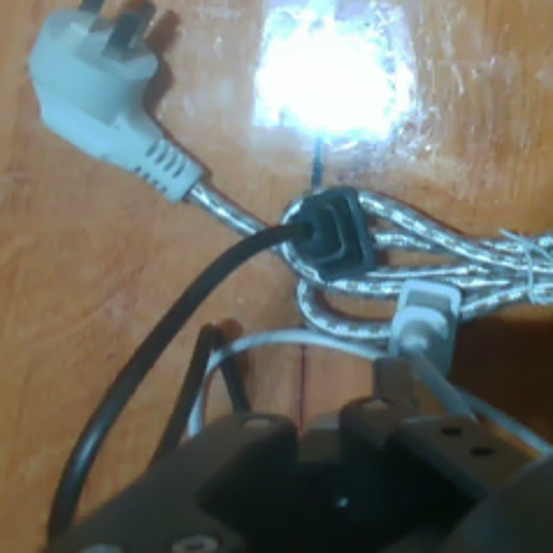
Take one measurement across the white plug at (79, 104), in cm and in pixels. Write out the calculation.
True size ≈ 3.4 cm
Edge pixels: (42, 116), (148, 83)
Size in pixels = sqrt((148 - 42)^2 + (116 - 83)^2) = 111 px
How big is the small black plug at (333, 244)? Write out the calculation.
True size ≈ 2.7 cm
Edge pixels: (316, 194), (345, 277)
Size in pixels = sqrt((345 - 316)^2 + (277 - 194)^2) = 88 px
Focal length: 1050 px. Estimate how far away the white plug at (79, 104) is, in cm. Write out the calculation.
Distance from the camera = focal length * true size / size in pixels = 1050 * 3.4 / 111 = 32.2 cm
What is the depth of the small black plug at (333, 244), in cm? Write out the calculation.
Distance from the camera = focal length * true size / size in pixels = 1050 * 2.7 / 88 = 32.2 cm
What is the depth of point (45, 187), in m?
0.35
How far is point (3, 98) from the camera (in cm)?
35.4
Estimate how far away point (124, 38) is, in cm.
32.2
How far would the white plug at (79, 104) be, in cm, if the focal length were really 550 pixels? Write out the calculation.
Distance from the camera = focal length * true size / size in pixels = 550 * 3.4 / 111 = 16.8 cm
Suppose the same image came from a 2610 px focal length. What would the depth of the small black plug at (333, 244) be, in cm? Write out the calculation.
Distance from the camera = focal length * true size / size in pixels = 2610 * 2.7 / 88 = 80.1 cm
